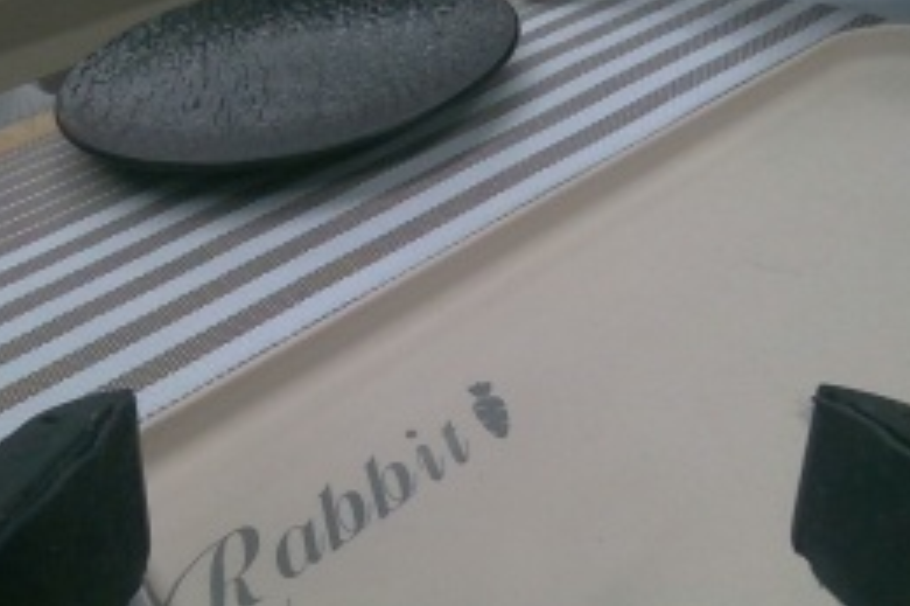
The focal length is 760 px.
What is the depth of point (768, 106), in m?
0.28
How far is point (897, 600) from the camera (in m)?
0.08
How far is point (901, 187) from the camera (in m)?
0.24
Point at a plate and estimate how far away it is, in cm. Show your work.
Pixel: (292, 68)
Opposite edges: (59, 108), (514, 32)
Apparent size = sqrt((514 - 59)**2 + (108 - 32)**2) = 461 px
Physical size ~ 19.8 cm
Depth = focal length * physical size / apparent size = 760 * 19.8 / 461 = 32.6 cm
